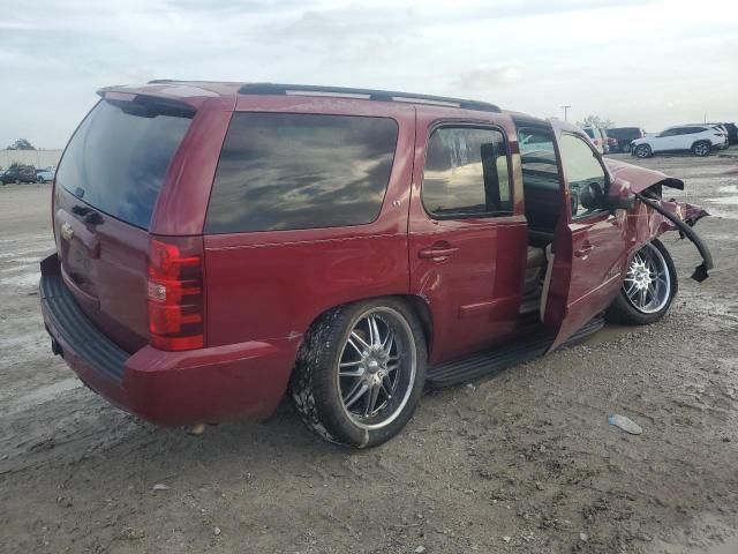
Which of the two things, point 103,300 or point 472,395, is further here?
point 472,395

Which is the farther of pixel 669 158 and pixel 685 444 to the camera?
pixel 669 158

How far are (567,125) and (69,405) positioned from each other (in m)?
3.88

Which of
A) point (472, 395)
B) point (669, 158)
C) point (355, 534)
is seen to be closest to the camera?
point (355, 534)

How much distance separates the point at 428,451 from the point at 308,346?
2.97 feet

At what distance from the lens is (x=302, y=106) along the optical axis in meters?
3.24

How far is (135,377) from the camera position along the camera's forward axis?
2.88 meters

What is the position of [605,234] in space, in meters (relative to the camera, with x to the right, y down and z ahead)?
(1.65, -0.29, 4.65)

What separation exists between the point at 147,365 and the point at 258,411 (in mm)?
616

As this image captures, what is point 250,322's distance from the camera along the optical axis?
9.89 ft

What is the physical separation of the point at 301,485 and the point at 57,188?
2297 millimetres

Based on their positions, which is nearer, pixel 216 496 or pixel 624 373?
pixel 216 496

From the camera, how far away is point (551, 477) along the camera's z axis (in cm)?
331

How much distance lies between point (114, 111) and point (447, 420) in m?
2.55

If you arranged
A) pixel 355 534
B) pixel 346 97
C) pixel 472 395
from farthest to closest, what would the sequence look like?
pixel 472 395 → pixel 346 97 → pixel 355 534

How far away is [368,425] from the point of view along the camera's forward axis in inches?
141

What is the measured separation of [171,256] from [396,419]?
157 cm

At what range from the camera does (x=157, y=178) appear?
9.76 ft

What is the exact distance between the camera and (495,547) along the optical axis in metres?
2.78

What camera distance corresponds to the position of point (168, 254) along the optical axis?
280 cm

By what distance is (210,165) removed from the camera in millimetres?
2918

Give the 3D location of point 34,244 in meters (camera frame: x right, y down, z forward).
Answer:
(-6.03, -0.59, 12.05)

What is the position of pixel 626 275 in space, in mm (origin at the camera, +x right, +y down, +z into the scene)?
(2107, -14, 5469)
